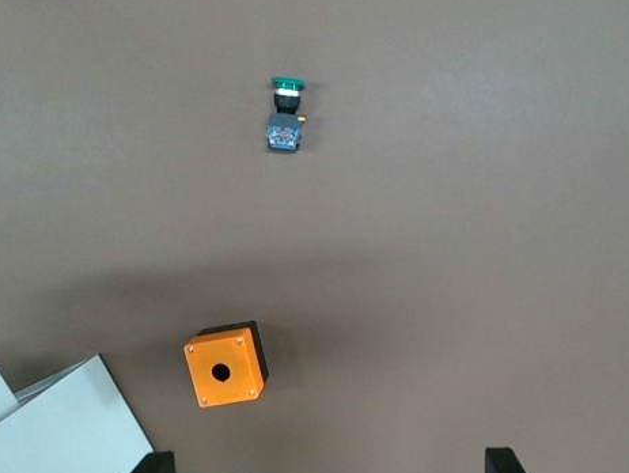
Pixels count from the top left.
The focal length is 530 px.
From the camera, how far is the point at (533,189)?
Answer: I'd say 23.6 inches.
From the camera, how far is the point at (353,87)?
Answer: I'd say 24.1 inches.
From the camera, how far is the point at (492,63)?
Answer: I'd say 23.1 inches.
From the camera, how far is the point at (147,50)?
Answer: I'd say 25.1 inches.
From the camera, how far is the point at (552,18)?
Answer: I'd say 22.5 inches.
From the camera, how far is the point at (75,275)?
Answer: I'd say 27.2 inches.
